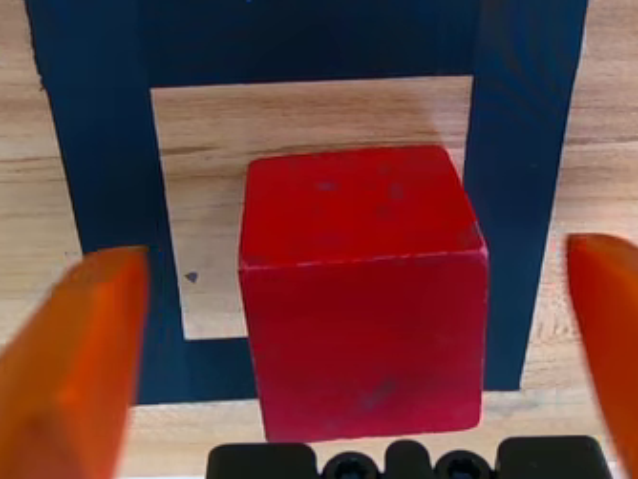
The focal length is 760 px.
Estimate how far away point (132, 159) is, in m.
0.15
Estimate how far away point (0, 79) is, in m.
0.14
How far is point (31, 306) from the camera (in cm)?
17.1
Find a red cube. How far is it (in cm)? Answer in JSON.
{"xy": [363, 264], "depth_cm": 11.3}
